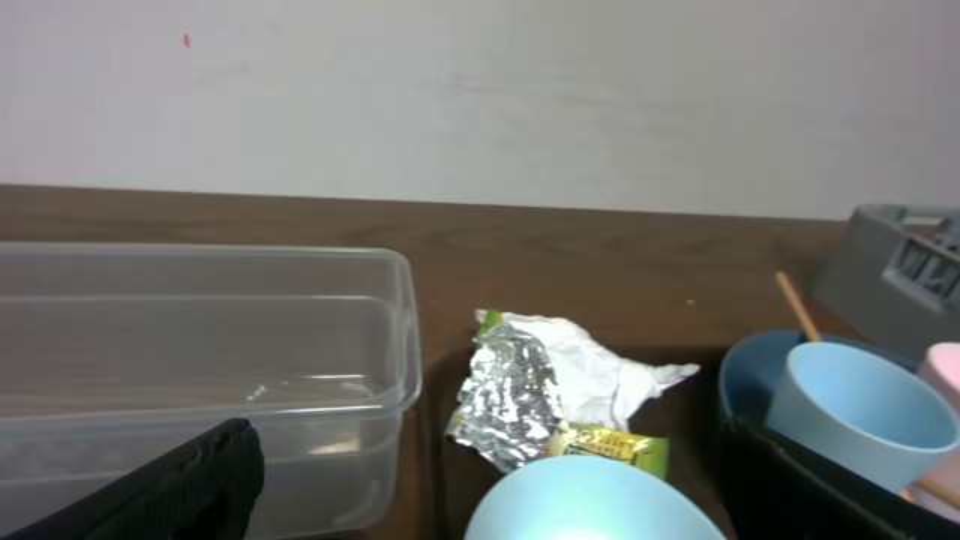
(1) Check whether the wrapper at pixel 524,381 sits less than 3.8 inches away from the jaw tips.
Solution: No
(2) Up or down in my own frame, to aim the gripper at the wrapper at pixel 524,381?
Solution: Down
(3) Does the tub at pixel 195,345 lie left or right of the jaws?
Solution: Left
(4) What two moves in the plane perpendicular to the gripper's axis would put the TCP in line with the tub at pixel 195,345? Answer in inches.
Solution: 7.3 inches left and 4.2 inches down
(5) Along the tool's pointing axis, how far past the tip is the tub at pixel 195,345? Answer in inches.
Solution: 7.3 inches
